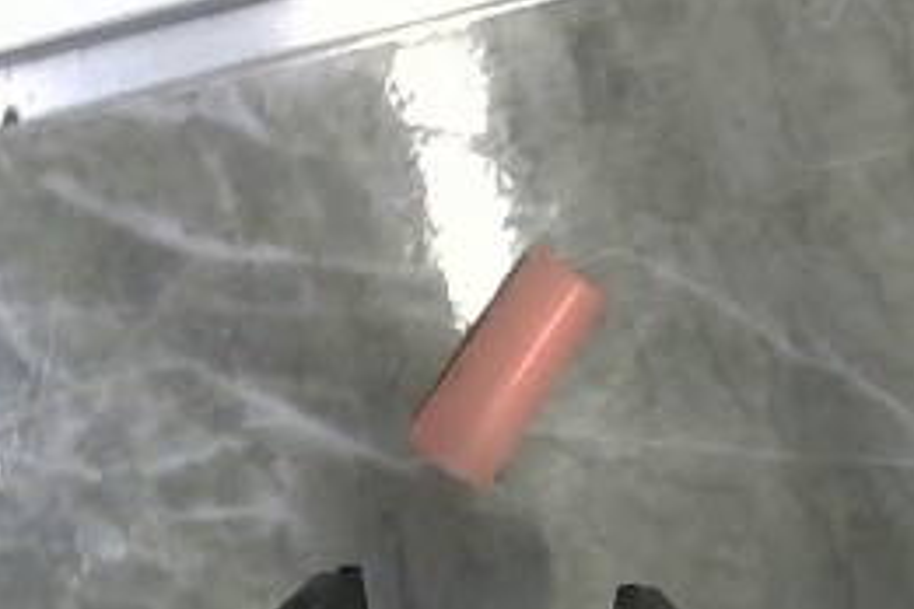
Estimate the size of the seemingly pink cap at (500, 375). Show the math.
Real size ~ 3.1 cm
Opposite edges: (441, 468), (570, 267)
Size in pixels = sqrt((570 - 441)**2 + (468 - 267)**2) = 239 px
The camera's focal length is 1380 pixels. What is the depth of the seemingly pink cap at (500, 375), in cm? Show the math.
Depth = focal length * real size / size in pixels = 1380 * 3.1 / 239 = 17.9 cm
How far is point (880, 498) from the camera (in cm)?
19.9
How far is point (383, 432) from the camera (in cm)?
18.5
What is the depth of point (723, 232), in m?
0.188
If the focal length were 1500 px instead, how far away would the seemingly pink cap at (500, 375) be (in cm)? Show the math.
Depth = focal length * real size / size in pixels = 1500 * 3.1 / 239 = 19.5 cm
